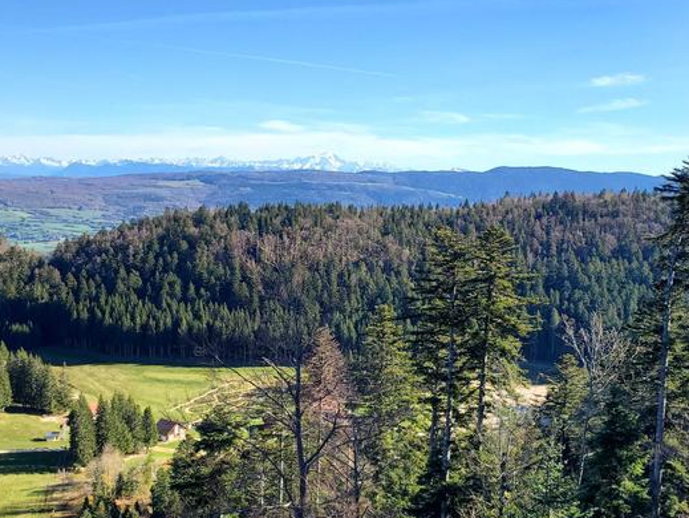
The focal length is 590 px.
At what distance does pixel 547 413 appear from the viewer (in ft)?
81.0

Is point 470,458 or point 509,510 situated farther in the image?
point 470,458

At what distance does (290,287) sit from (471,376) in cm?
1056

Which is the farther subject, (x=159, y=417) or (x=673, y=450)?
(x=159, y=417)

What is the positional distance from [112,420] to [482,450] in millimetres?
50054

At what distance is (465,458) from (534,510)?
8282 millimetres

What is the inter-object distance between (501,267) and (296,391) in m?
11.4

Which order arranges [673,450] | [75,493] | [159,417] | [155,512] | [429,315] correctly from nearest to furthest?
[673,450] → [429,315] → [155,512] → [75,493] → [159,417]

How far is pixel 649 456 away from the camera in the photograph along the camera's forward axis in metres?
14.6

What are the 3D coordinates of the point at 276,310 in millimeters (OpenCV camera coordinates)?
(-1307, 1044, 11969)

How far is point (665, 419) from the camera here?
1486cm

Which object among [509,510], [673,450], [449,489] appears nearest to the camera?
[509,510]

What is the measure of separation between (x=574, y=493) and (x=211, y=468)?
41.8 feet

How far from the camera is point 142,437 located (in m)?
62.6

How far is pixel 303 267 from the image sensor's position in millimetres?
16986

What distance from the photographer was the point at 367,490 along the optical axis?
19.2 metres

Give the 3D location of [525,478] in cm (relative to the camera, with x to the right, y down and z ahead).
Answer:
(431, 525, 1333)

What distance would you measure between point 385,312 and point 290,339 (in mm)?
13461

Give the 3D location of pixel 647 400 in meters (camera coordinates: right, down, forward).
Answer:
(8.27, 3.86, 15.00)

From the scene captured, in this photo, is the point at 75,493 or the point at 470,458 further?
the point at 75,493

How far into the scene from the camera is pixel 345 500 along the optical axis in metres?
16.2

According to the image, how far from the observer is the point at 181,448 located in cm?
2641

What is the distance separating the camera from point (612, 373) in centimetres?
1928
